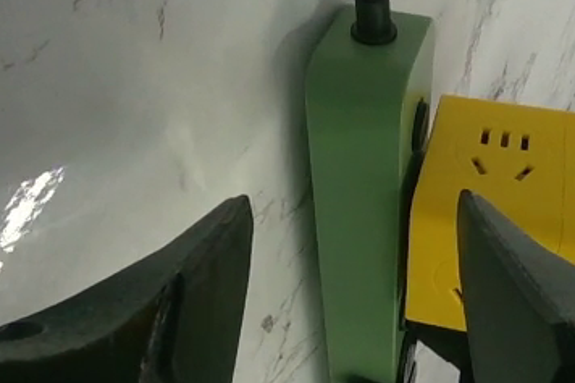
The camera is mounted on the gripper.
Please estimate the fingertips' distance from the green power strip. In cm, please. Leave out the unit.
4
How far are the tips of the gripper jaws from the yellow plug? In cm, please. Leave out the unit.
8
